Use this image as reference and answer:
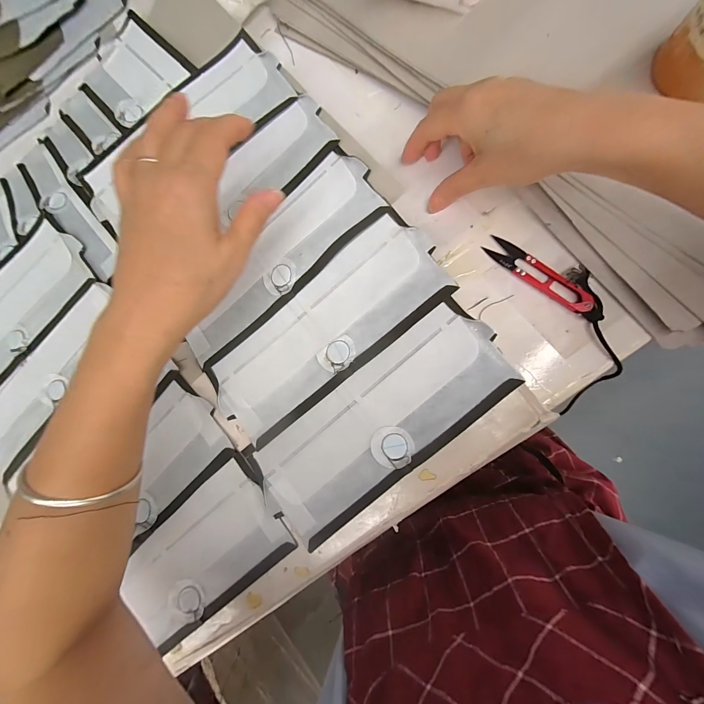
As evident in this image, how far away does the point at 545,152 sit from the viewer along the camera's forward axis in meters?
0.209

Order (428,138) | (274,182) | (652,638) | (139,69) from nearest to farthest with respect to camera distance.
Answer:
(652,638)
(428,138)
(274,182)
(139,69)

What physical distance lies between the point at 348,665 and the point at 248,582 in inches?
4.23

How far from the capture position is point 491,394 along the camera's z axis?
25.2 cm

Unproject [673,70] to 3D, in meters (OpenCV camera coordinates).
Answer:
(0.249, -0.218, 0.238)

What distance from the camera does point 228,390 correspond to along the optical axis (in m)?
0.297

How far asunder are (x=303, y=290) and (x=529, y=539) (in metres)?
0.280

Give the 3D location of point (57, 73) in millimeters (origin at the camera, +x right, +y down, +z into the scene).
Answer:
(-363, -344, 379)

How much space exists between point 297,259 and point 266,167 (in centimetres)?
10.2

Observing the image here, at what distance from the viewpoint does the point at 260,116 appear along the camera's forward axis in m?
0.299

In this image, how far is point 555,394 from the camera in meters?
0.269

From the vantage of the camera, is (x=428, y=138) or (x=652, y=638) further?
(x=428, y=138)

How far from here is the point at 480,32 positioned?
0.285m

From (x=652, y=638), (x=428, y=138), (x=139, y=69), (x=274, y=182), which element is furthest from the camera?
(x=139, y=69)

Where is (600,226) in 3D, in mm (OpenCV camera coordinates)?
(207, -105, 256)

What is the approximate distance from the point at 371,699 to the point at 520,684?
9.4 cm

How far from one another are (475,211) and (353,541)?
32.3 centimetres

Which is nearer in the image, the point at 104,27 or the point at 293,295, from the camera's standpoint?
the point at 293,295

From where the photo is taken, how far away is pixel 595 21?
260 millimetres

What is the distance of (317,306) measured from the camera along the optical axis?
28.8 cm

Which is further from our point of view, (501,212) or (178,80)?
(178,80)

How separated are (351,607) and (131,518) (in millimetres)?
190

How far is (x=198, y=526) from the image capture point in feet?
0.960
